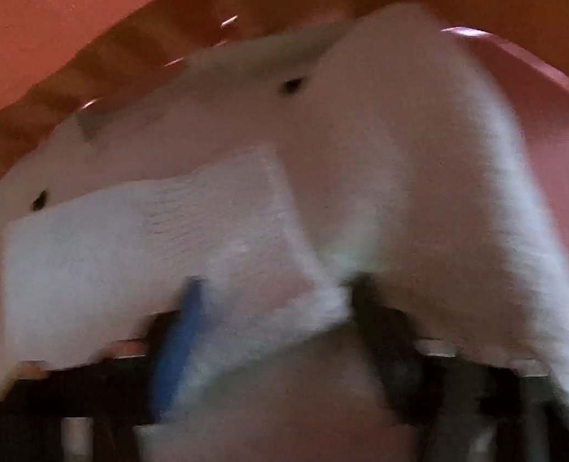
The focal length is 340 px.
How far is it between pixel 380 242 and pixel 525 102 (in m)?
0.122

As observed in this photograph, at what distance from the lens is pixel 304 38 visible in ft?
0.691

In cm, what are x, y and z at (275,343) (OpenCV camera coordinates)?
(-0.3, 4.2, 12.2)

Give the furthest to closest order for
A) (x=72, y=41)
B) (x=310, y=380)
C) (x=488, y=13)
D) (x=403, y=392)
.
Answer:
1. (x=72, y=41)
2. (x=488, y=13)
3. (x=310, y=380)
4. (x=403, y=392)

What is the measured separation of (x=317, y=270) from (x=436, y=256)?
4.5 centimetres

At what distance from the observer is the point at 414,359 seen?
77 mm

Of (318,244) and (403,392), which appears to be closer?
(403,392)

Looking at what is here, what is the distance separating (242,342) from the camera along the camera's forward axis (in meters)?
0.123

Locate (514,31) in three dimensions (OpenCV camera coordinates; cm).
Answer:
(15.3, -12.4, 15.3)

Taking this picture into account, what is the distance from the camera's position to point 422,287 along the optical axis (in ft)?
0.376

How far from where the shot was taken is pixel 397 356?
0.261 feet

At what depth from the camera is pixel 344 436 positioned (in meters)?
0.101

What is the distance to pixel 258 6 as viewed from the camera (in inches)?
8.07

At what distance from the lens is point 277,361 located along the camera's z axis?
0.397ft

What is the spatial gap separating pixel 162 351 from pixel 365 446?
2.92 inches

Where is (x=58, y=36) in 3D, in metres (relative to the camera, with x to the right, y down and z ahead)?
(-0.199, -0.165, 0.209)

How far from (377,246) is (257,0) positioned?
19.4cm

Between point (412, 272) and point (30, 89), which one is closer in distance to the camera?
point (412, 272)

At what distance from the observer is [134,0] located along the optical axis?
0.198 m

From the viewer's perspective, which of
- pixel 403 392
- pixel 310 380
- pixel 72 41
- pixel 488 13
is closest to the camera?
pixel 403 392

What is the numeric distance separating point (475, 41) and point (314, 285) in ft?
0.624

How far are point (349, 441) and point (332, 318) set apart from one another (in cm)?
4.6
